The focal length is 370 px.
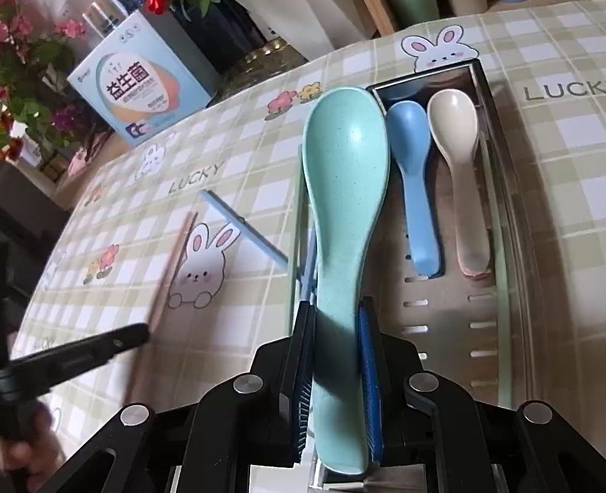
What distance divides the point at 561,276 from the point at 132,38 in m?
0.688

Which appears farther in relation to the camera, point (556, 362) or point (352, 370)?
point (556, 362)

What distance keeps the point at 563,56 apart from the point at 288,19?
0.331 meters

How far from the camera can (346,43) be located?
43.9cm

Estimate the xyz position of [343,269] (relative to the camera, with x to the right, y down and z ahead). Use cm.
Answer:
(1.4, 0.8, 12.9)

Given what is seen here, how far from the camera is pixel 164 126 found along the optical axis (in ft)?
2.293

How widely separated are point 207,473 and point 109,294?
0.394 m

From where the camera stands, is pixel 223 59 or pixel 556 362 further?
pixel 223 59

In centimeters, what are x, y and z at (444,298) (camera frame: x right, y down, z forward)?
(7.7, 3.0, 19.1)

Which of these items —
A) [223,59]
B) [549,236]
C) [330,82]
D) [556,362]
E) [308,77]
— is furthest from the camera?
[223,59]

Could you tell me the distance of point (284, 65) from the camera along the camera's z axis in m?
0.563

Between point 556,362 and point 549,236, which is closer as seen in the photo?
point 556,362

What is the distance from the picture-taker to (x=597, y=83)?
0.660 feet

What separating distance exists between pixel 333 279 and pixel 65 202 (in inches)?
42.03

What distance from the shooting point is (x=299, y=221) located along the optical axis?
0.918 feet

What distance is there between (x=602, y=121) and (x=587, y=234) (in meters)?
0.102

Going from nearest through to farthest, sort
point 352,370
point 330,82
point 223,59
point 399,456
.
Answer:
point 399,456
point 352,370
point 330,82
point 223,59

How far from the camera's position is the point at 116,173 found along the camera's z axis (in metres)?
0.628

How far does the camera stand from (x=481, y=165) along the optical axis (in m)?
0.219

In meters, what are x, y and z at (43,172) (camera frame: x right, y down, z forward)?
(-0.980, -0.257, 1.102)

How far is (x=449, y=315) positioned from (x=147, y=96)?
0.679 meters

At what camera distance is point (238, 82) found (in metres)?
0.627

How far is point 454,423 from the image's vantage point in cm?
6.4
